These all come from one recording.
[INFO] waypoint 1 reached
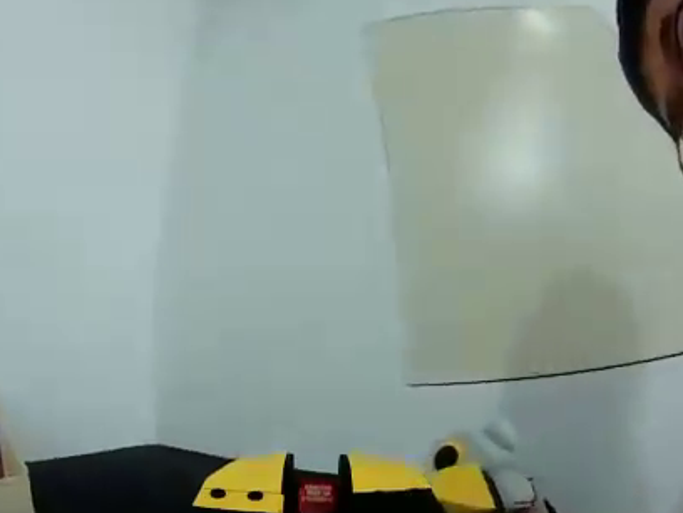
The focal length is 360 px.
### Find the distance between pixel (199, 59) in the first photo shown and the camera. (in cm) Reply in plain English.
Pixel (199, 59) in the first photo shown sits 85.6 cm from the camera.

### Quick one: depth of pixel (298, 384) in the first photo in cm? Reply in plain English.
Relative to the camera, pixel (298, 384) in the first photo sits at a depth of 55.4 cm.

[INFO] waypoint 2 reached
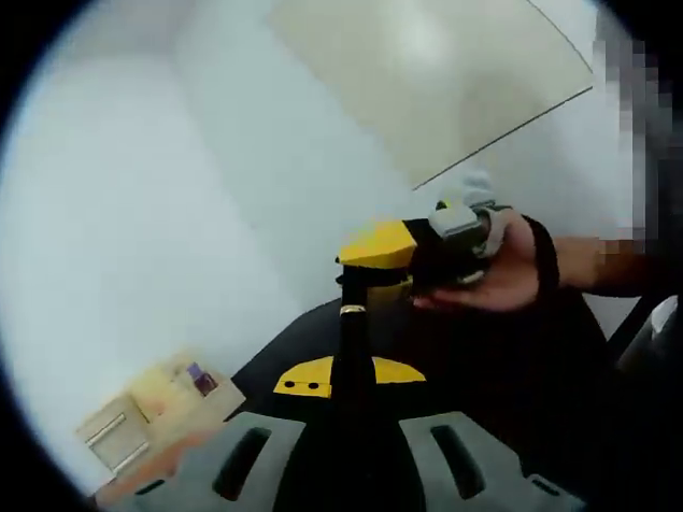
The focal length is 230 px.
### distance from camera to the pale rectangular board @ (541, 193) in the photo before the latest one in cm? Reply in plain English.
From where the picture was taken, the pale rectangular board @ (541, 193) in the photo before the latest one is about 50.0 cm away.

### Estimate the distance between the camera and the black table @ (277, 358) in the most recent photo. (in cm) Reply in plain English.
The z-distance from the camera to the black table @ (277, 358) in the most recent photo is 45.9 cm.

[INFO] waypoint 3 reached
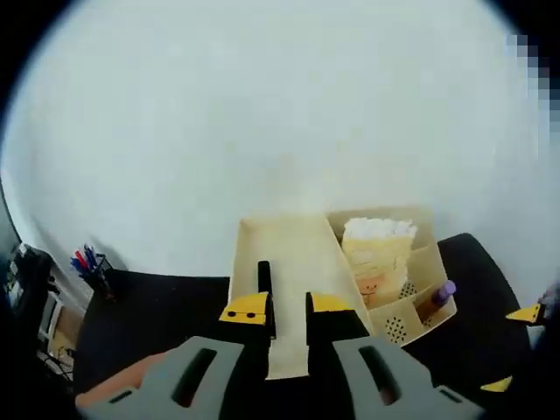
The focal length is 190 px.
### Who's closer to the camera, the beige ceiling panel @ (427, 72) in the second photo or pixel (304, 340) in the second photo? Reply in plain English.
For the beige ceiling panel @ (427, 72) in the second photo versus pixel (304, 340) in the second photo, closer to the camera is the beige ceiling panel @ (427, 72) in the second photo.

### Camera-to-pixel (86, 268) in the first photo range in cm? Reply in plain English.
Relative to the camera, pixel (86, 268) in the first photo sits at a depth of 52.7 cm.

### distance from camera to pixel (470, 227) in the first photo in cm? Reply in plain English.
The range from the camera to pixel (470, 227) in the first photo is 52.5 cm.

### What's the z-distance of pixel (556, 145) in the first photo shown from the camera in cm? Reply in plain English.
Relative to the camera, pixel (556, 145) in the first photo shown sits at a depth of 50.5 cm.

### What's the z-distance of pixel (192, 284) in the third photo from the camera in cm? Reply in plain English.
The camera's distance to pixel (192, 284) in the third photo comes out to 33.2 cm.

